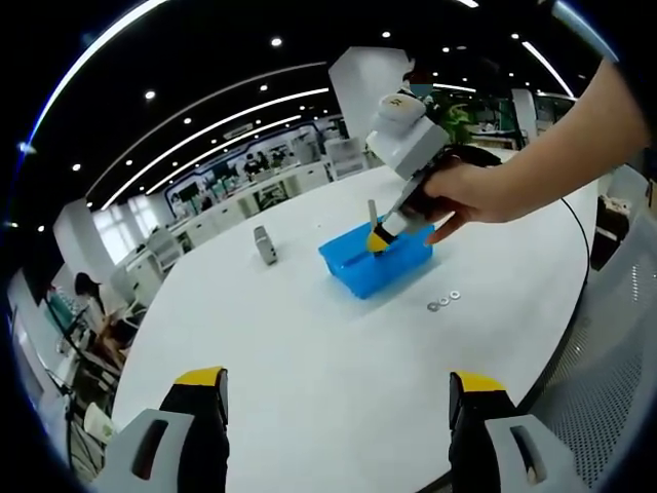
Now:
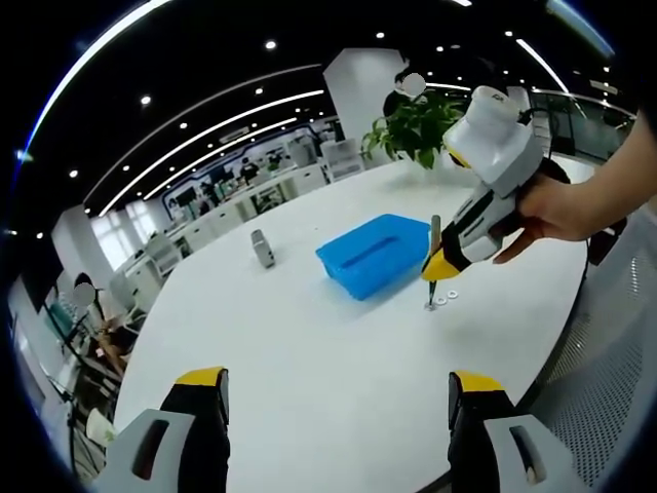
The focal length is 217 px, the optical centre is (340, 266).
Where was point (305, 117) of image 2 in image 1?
[309, 115]
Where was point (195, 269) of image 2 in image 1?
[197, 265]
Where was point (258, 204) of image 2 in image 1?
[260, 201]
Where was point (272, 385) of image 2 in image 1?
[272, 383]
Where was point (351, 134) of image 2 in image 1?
[355, 132]
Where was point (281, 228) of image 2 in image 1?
[284, 225]
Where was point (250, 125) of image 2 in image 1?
[254, 122]
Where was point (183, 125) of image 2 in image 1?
[187, 121]
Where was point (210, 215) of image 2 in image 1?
[213, 210]
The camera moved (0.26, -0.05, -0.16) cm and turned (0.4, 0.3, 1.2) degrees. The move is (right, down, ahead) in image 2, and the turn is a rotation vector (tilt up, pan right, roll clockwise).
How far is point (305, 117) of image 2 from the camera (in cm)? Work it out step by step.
In image 1: (309, 115)
Lens distortion: too large to triangulate
Estimated depth ≈ 440.7 cm
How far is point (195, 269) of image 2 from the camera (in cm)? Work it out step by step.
In image 1: (197, 265)
Lens distortion: too large to triangulate
Estimated depth ≈ 70.6 cm
